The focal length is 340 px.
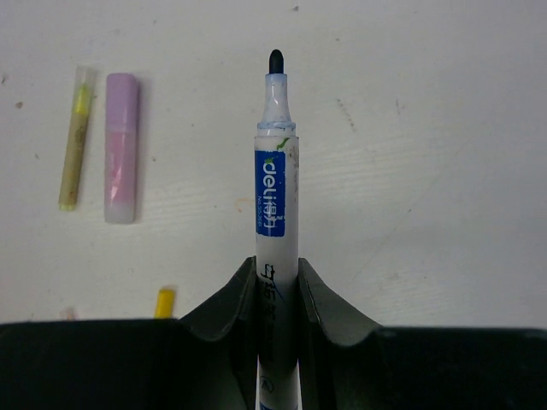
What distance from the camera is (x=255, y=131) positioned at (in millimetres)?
260

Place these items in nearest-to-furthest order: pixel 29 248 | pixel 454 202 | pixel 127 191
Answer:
pixel 454 202 < pixel 127 191 < pixel 29 248

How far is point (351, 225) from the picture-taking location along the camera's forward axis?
9.95 inches

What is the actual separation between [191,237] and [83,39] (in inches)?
7.46

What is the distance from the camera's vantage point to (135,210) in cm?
27.4

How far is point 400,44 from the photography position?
0.807 feet

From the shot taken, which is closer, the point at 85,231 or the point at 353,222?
the point at 353,222

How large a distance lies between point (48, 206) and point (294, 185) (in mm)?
268

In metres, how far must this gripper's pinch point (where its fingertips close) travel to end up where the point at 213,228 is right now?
0.128

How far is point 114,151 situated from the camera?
26.0 cm

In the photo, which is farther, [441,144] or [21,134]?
[21,134]

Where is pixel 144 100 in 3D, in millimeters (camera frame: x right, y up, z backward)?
(-111, 89, -272)

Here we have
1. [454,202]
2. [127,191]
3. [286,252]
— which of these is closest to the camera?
[286,252]

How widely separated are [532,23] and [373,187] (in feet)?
0.522

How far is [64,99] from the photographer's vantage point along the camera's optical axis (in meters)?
0.281

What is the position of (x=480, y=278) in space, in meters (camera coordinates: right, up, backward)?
(0.146, -0.049, -0.243)

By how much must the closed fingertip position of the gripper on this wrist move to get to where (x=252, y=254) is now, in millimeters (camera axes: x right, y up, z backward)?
(-20, -16, -113)

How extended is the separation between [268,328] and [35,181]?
0.276 meters

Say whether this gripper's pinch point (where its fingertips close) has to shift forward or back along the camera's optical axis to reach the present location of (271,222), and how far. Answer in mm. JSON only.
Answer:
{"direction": "back", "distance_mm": 41}

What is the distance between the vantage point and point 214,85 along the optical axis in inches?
10.39

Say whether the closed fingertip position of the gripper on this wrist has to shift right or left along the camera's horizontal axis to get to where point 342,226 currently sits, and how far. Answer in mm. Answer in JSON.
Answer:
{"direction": "right", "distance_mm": 48}

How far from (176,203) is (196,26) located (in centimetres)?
14.2

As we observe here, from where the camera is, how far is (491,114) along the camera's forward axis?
0.239 meters

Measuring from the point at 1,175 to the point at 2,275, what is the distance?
8.8 cm

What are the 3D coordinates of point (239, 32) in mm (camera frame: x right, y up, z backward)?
(-32, 139, -261)

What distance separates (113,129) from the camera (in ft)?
0.850

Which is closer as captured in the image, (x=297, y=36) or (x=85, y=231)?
(x=297, y=36)
